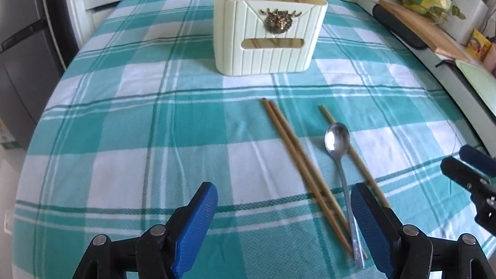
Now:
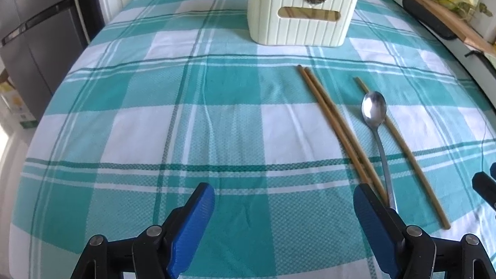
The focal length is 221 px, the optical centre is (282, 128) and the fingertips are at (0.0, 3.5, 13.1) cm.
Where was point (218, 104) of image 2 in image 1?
[187, 145]
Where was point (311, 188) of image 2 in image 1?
[277, 224]
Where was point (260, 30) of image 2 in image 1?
[225, 62]
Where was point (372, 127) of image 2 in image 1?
[335, 158]
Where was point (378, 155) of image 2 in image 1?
[340, 186]
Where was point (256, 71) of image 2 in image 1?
[222, 107]
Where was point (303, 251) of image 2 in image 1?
out of view
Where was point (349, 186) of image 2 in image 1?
[312, 219]
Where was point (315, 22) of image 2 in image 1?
[279, 51]
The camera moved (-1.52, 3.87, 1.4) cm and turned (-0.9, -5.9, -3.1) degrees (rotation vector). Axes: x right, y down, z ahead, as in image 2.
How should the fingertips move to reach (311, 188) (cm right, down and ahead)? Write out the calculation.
Same point in image 1: (277, 224)
Lens distortion: too large to triangulate
Depth ~ 19.1 cm
Right of the camera ~ 2.6 cm
Down from the camera ~ 5.4 cm
From the fingertips = (right, down, depth) - fingertips = (2.6, 5.4, 19.1) - (0.0, 3.5, 13.1) = (2.6, 1.9, 6.0) cm
Between the fingers? no
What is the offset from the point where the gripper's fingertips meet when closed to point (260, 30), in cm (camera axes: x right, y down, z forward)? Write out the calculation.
Same point in image 1: (225, 62)
Lens distortion: too large to triangulate
Depth ~ 30.4 cm
Right of the camera ~ -3.3 cm
Down from the camera ~ -14.5 cm
From the fingertips = (right, down, depth) - fingertips = (-3.3, -14.5, 30.4) - (0.0, 3.5, 13.1) = (-3.3, -18.0, 17.3) cm
Between the fingers? no
